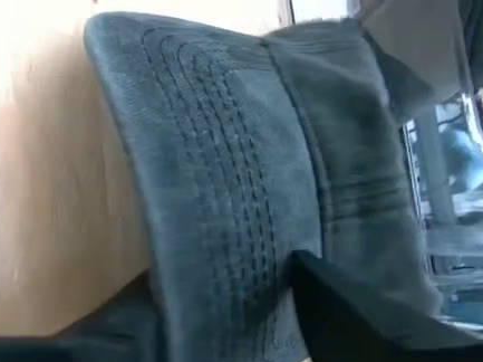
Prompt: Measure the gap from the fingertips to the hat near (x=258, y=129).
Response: About 0.041 metres

